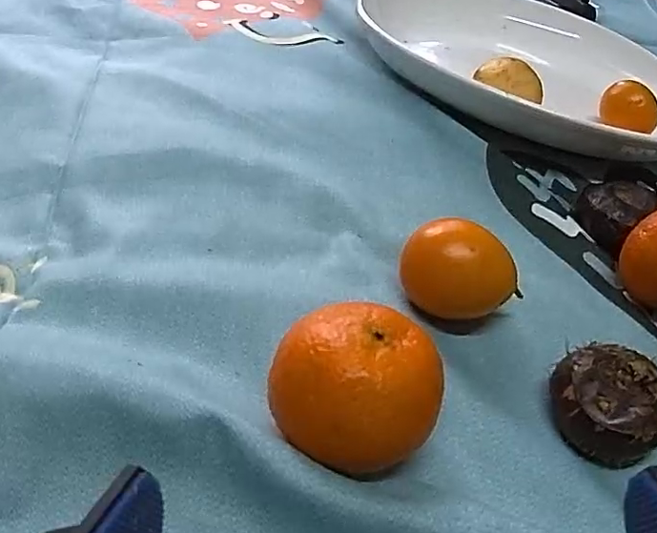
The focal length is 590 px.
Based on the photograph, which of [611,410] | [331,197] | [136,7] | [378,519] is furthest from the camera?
[136,7]

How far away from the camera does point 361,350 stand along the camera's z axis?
0.456 feet

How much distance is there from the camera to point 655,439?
153mm

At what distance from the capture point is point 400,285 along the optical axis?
208mm

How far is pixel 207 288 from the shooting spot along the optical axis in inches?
7.66

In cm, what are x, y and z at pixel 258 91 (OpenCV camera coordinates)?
(-3.8, -9.3, 30.1)

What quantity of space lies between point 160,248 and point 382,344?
0.103 m

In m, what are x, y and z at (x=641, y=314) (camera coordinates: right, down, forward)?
(0.128, 0.018, 0.216)

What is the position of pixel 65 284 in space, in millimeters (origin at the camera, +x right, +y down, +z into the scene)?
(-91, 5, 187)

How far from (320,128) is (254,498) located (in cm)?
19.0

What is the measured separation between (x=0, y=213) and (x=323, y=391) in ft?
0.519

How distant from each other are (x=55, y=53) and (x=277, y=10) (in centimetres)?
16.5

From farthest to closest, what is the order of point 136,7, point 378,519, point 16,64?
1. point 136,7
2. point 16,64
3. point 378,519

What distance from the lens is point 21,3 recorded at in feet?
1.150

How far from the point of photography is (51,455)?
0.139 metres

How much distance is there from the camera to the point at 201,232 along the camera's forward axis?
0.713 feet

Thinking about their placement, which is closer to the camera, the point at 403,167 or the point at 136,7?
the point at 403,167

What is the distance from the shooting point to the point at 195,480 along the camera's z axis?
14.0 centimetres

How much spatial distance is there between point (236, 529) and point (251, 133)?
0.185 metres

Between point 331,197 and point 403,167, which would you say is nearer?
point 331,197

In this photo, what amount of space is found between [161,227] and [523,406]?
0.144 m

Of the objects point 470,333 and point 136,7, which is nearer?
point 470,333

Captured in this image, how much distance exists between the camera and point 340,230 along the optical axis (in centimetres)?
22.8
